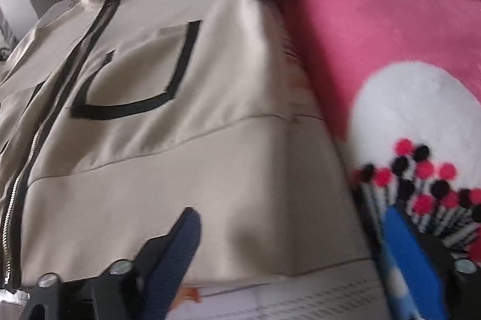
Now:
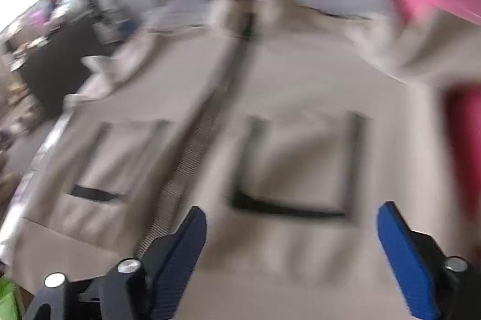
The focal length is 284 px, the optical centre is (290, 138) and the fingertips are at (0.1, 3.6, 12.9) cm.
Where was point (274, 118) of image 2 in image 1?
[123, 47]
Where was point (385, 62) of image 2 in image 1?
out of view
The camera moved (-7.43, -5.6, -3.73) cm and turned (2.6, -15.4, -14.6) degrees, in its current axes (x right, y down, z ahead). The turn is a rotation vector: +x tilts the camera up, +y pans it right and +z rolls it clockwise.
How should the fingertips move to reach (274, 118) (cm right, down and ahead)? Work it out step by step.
Match in image 1: (123, 47)
Lens distortion: too large to triangulate
Estimated depth ≈ 30.4 cm
Right of the camera = (x − centre x) × depth / focal length = (274 − 290) × 30.4 / 284 = -1.7 cm
Down from the camera = (y − centre y) × depth / focal length = (118 − 138) × 30.4 / 284 = -2.1 cm
Offset = (right, down, depth) − fingertips = (-1.7, -2.1, 30.4) − (0.1, 3.6, 12.9) = (-1.8, -5.7, 17.5) cm
Is that point where the fingertips would close? no
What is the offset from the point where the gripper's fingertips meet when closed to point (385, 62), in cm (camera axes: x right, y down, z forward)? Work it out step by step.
Match in image 1: out of view, so can't triangulate
Estimated depth ≈ 32.2 cm
Right of the camera ≈ 11.5 cm
Down from the camera ≈ -9.2 cm
Offset = (right, down, depth) − fingertips = (11.5, -9.2, 32.2) − (0.1, 3.6, 12.9) = (11.4, -12.8, 19.3) cm
Is that point where the fingertips would close? no
